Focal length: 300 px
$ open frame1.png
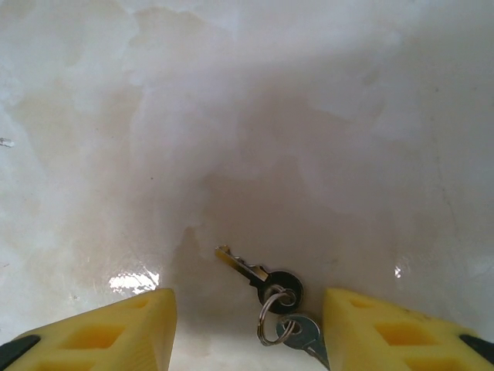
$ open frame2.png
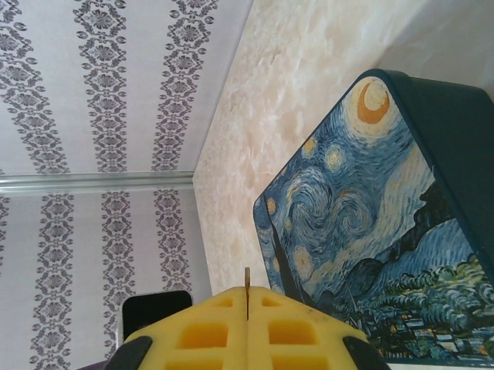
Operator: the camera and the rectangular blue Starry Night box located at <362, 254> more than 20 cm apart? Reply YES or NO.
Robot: NO.
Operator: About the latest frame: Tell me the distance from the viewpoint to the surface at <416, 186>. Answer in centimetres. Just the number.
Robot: 12.4
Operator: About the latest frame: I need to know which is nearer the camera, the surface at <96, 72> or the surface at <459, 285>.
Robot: surface at <459, 285>
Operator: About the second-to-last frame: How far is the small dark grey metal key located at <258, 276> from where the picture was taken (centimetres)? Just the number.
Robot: 9.2
